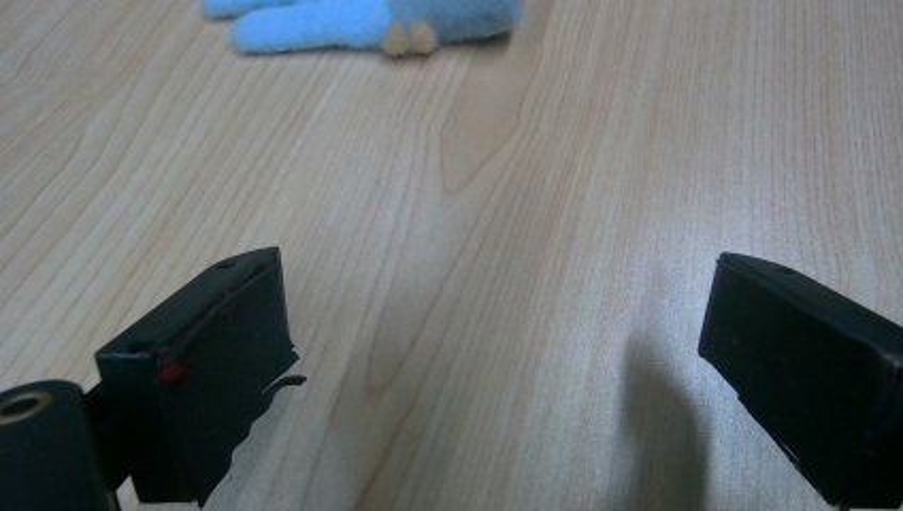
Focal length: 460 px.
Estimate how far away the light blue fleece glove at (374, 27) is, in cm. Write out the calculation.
True size ≈ 10.1 cm
Endpoints: (235, 27), (514, 27)
Size in pixels = 514 − 235 = 279 px
Distance from the camera = focal length × true size / size in pixels = 460 × 10.1 / 279 = 16.7 cm
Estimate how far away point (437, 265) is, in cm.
12.4
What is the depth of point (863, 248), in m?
0.117
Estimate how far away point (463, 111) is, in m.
0.148
